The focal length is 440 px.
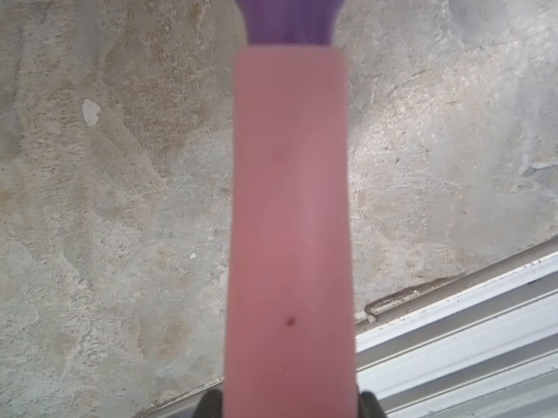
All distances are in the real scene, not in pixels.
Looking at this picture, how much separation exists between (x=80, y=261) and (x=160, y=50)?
0.093 m

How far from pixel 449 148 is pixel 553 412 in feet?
0.457

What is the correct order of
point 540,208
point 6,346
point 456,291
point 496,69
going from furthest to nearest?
1. point 6,346
2. point 456,291
3. point 540,208
4. point 496,69

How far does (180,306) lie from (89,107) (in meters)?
0.087

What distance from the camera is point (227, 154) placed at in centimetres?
15.9

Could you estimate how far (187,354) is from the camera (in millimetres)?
209

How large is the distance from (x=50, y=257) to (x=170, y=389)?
8.2 cm

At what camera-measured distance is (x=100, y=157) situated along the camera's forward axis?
164 mm

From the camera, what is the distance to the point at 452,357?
197 millimetres

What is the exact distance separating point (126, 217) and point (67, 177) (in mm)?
26

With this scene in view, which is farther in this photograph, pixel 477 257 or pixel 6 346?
pixel 6 346

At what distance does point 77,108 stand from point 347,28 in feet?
0.320

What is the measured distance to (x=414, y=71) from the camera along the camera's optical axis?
13.9 centimetres

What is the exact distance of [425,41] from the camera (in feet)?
0.439

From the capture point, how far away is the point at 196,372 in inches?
8.44

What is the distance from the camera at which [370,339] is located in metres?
0.196

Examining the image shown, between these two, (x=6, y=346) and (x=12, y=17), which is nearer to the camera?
(x=12, y=17)

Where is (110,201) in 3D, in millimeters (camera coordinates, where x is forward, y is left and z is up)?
(173, 65, 4)

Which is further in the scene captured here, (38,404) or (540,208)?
(38,404)

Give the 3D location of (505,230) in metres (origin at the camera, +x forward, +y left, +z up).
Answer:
(0.166, -0.087, -0.007)

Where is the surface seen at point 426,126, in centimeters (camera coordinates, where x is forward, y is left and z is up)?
(14.8, -5.1, 2.7)

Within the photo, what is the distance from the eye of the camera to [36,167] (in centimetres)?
16.8

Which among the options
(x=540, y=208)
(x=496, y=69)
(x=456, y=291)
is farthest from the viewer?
(x=456, y=291)
